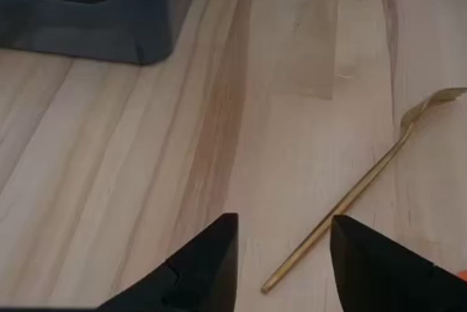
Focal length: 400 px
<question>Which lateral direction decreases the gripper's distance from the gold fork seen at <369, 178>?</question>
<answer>right</answer>
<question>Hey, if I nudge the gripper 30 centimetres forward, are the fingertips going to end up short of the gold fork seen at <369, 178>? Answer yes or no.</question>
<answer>no</answer>
